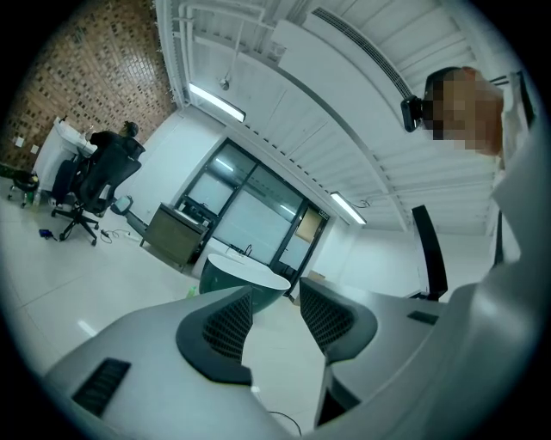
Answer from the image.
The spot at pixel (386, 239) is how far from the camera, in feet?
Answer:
~8.5ft.
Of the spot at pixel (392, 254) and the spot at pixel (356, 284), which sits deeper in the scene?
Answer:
The spot at pixel (356, 284).
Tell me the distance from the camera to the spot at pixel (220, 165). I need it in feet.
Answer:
~8.8ft.
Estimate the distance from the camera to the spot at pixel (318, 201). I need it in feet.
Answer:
~10.8ft.
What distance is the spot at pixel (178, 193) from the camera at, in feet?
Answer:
~7.0ft.
